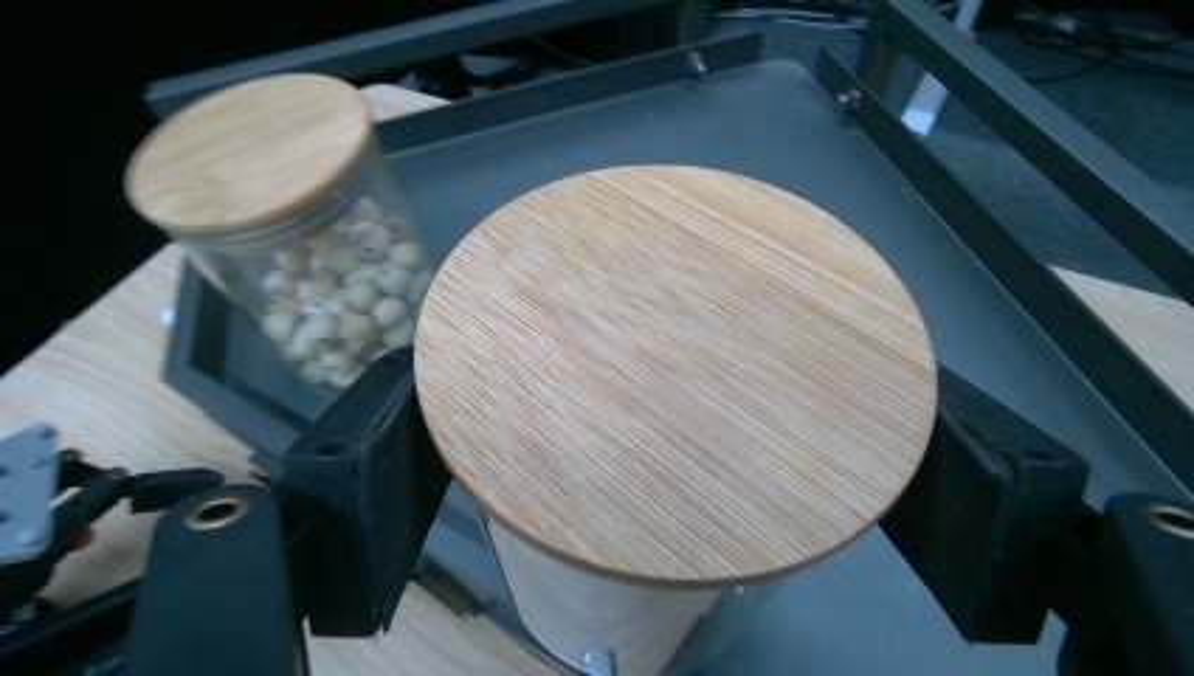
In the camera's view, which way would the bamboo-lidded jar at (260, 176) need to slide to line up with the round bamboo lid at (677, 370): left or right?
Right
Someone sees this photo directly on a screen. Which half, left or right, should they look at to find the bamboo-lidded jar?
Left
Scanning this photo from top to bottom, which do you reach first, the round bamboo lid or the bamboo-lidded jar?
The bamboo-lidded jar
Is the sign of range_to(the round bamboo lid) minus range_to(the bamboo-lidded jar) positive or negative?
Negative
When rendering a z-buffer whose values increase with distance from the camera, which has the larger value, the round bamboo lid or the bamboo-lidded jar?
The bamboo-lidded jar
